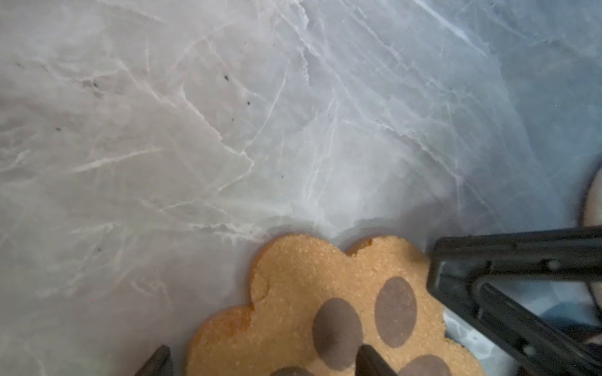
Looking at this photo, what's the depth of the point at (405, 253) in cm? about 12.1 cm
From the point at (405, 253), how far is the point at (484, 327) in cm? about 3.3 cm
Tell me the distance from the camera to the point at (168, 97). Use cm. about 10.0 cm
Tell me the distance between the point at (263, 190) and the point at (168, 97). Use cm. about 4.7 cm
